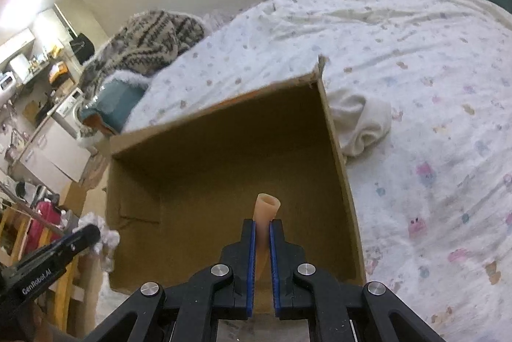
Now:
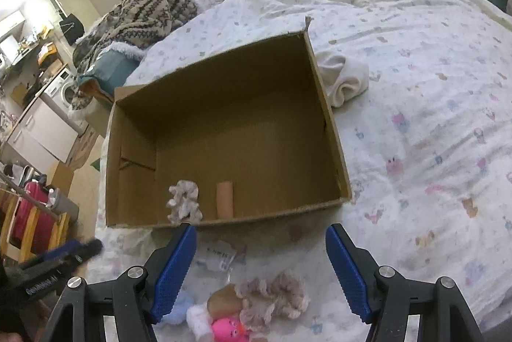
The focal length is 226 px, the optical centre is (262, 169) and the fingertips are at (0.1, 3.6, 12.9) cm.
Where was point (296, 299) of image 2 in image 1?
out of view
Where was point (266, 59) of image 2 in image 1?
[273, 109]
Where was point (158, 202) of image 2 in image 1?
[164, 260]
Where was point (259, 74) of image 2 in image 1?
[267, 125]
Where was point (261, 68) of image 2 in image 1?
[269, 119]
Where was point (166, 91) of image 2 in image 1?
[167, 142]
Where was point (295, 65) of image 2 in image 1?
[308, 114]
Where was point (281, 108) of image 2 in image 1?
[293, 162]
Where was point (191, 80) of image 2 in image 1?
[194, 130]
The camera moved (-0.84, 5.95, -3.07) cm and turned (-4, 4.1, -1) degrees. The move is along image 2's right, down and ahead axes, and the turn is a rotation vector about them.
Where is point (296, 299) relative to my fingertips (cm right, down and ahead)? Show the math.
Match in image 1: out of view, so can't triangulate
Estimated depth ≈ 18.9 cm
Right of the camera ≈ 3.2 cm
Down from the camera ≈ 12.4 cm
Offset = (right, down, depth) − fingertips = (3.2, 12.4, 18.9) − (0.1, 3.6, 12.9) = (3.1, 8.8, 6.0) cm
Between the fingers? no
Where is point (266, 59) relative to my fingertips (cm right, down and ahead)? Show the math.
Match in image 1: (273, 109)
Lens distortion: too large to triangulate
Estimated depth ≈ 24.9 cm
Right of the camera ≈ 0.4 cm
Down from the camera ≈ -13.3 cm
Offset = (right, down, depth) − fingertips = (0.4, -13.3, 24.9) − (0.1, 3.6, 12.9) = (0.3, -16.9, 12.0) cm
Between the fingers? no
